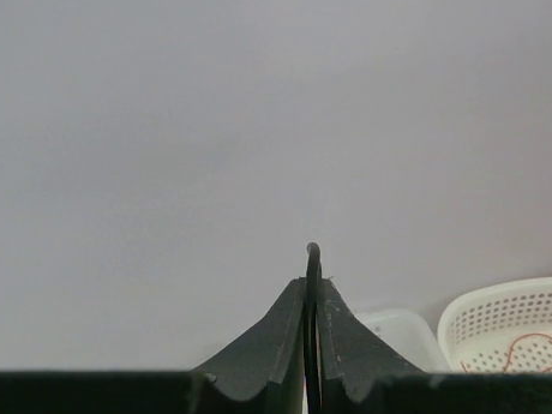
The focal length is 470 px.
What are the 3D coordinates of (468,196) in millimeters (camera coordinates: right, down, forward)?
(198, -11, 471)

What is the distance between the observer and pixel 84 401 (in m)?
0.034

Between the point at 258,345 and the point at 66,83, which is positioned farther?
the point at 66,83

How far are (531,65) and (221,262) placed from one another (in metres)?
0.336

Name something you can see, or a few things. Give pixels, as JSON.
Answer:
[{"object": "cable", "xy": [312, 256]}]

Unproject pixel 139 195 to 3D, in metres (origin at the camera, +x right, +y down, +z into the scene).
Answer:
(-0.116, -0.010, 0.417)

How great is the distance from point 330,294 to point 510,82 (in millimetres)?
349

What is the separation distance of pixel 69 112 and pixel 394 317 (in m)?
0.404

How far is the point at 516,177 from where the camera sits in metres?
0.464

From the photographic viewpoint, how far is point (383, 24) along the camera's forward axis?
346 mm

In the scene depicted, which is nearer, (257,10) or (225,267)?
(257,10)

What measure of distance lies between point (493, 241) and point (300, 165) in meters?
0.266

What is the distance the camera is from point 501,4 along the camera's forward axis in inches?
13.65

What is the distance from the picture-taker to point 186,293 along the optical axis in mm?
507

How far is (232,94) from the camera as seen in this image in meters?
0.367

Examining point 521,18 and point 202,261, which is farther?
point 202,261

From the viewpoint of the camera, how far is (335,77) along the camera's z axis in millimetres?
368

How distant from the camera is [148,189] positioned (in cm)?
41.3
